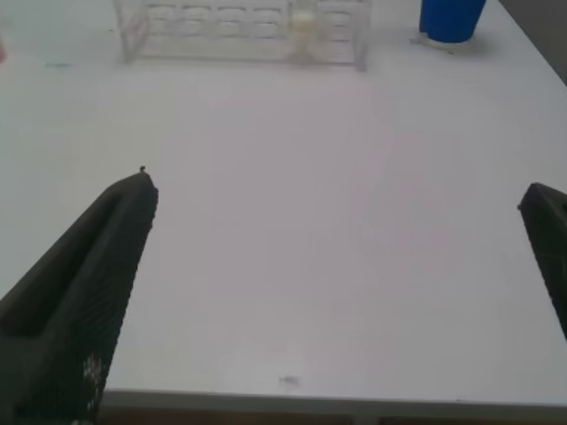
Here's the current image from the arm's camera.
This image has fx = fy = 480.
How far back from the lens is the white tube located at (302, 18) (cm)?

about 45.2 centimeters

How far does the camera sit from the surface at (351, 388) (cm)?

about 23.7 centimeters

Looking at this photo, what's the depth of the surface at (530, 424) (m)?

about 0.246 meters

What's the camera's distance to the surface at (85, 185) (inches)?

about 13.6 inches

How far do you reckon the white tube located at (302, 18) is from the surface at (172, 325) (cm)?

about 31.8 centimeters

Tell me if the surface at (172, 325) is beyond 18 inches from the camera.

no

